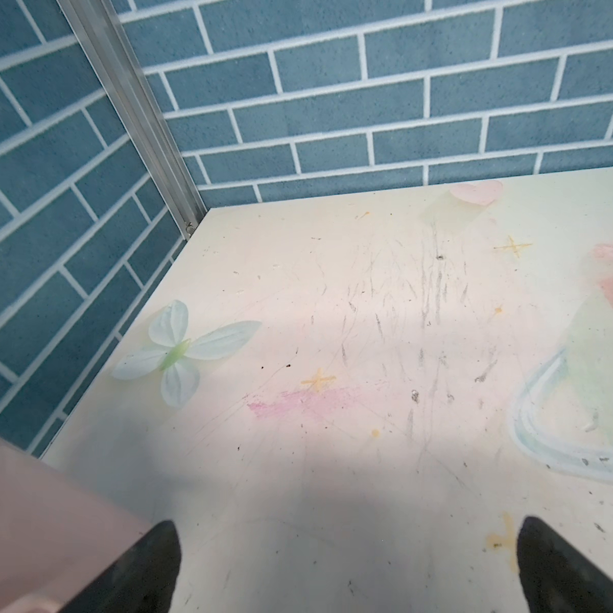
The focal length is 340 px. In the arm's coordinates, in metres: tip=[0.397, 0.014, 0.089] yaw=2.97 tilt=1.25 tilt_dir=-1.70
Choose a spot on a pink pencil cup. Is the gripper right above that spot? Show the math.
Pink pencil cup: pixel (1, 504)
Spot straight below the gripper: (372, 587)
Offset right in the picture ≈ -0.104 m
Offset up in the picture ≈ 0.007 m
Picture right, in the arm's axes = (cos(yaw), sin(yaw)) = (cos(2.97), sin(2.97)) = (-0.985, 0.171)
Picture up, in the arm's axes = (-sin(yaw), cos(yaw)) = (-0.171, -0.985)
Move = offset right × picture right + offset up × picture up = -0.104 × (-0.985, 0.171) + 0.007 × (-0.171, -0.985) = (0.101, -0.025) m
Target = tip + move = (0.397, 0.014) + (0.101, -0.025) = (0.498, -0.011) m
Length of the move = √(0.101² + (-0.025)²) = 0.104 m
Lined up (within 0.02 m)? 0.104 ≥ 0.02, so no
